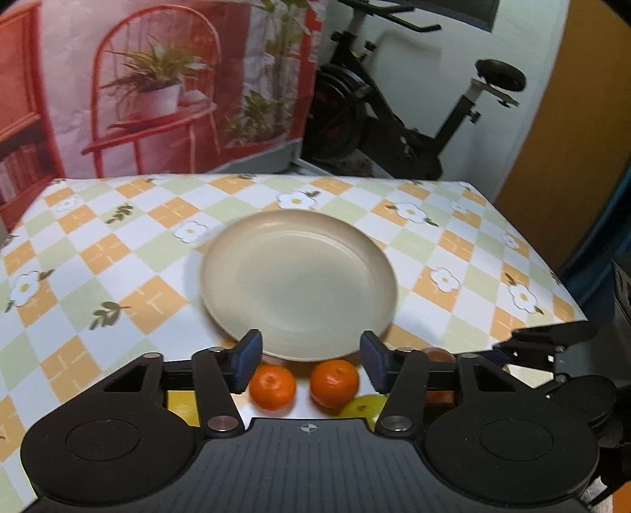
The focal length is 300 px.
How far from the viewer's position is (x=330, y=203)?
0.42m

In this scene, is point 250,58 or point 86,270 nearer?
point 86,270

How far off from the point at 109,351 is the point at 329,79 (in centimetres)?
131.0

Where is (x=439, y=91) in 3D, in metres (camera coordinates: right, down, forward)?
(0.612, -0.821, 1.109)

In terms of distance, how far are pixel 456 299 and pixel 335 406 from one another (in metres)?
0.21

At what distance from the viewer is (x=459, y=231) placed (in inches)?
16.79

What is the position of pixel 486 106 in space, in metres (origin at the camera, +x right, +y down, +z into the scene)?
(0.803, -0.728, 1.020)

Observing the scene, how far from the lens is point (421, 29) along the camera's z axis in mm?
928

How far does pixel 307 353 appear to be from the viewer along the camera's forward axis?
0.796ft

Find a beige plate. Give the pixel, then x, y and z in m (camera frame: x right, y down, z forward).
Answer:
(296, 276), at (-0.014, 0.010, 0.307)

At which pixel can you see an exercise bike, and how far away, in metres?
(380, 110), 1.103 metres

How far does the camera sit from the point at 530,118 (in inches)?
35.80

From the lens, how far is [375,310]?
0.28 metres

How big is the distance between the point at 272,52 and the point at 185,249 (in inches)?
36.04

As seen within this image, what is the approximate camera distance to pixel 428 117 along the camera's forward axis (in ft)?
3.98

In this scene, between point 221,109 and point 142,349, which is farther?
point 221,109

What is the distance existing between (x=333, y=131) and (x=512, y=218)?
0.89 m

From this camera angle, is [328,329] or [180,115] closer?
[328,329]

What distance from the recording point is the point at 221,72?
29.61 inches
